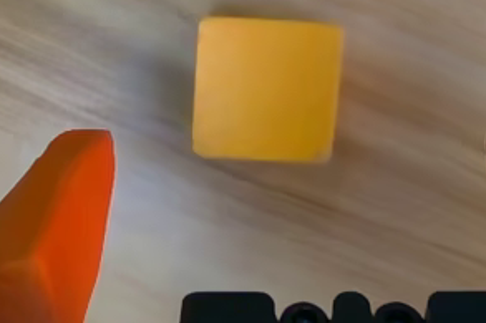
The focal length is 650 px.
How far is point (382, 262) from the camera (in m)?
0.230
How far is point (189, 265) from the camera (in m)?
0.227
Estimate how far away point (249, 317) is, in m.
0.079
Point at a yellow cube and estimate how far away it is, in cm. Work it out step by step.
Position in the image: (267, 75)
Edges: (196, 85), (337, 94)
Apparent span = √((337 - 196)² + (94 - 85)²) = 141 px
Real span ≈ 4.0 cm
Depth = focal length × real span / apparent span = 650 × 4.0 / 141 = 18.4 cm
